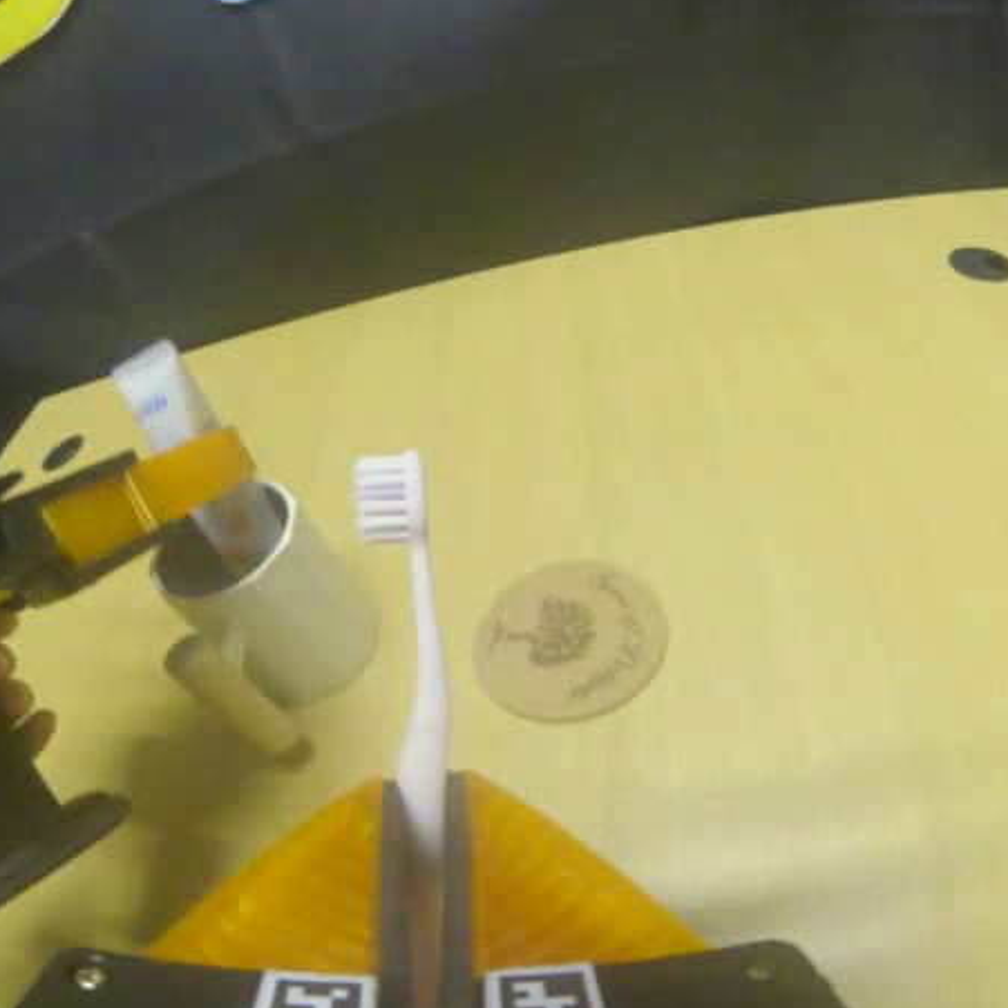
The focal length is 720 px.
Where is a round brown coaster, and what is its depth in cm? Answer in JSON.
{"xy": [571, 640], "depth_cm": 27.5}
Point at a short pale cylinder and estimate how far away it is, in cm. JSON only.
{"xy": [238, 698], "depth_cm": 22.9}
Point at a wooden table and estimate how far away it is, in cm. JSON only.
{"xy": [955, 553], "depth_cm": 23.7}
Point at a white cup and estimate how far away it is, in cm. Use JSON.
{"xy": [300, 629], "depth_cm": 26.6}
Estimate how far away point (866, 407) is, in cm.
31.9
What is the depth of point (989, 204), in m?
0.430
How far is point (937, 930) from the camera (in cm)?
13.5
